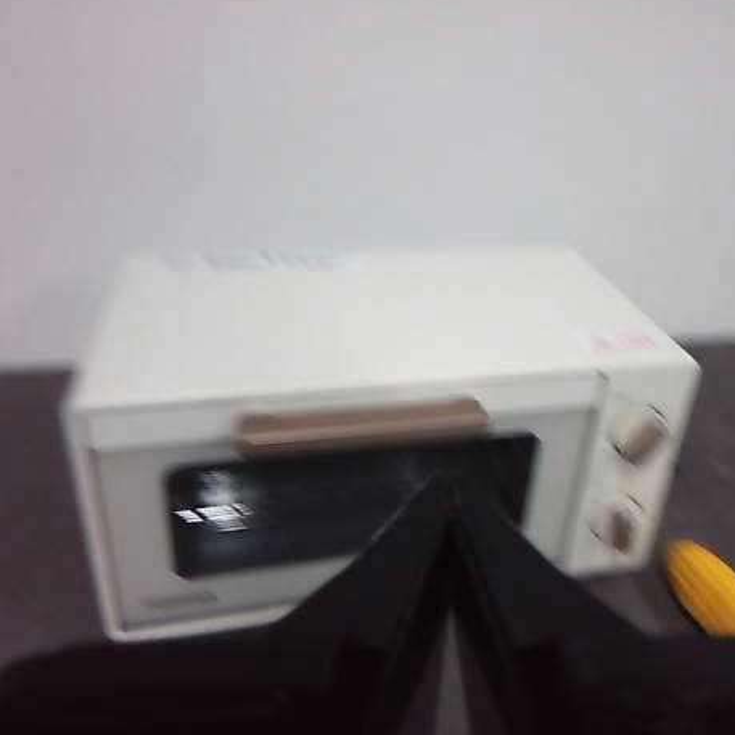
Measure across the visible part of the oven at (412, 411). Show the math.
Real span ≈ 36.0 cm
Endpoints: (71, 461), (700, 369)
Apparent span = √((700 - 71)² + (461 - 369)²) = 636 px
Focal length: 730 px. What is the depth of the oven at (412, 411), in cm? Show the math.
Distance = focal length × real span / apparent span = 730 × 36.0 / 636 = 41.3 cm
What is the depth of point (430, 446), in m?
0.44
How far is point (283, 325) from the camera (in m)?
0.45
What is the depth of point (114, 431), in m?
0.38
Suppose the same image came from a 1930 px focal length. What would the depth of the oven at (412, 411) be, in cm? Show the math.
Distance = focal length × real span / apparent span = 1930 × 36.0 / 636 = 109.2 cm
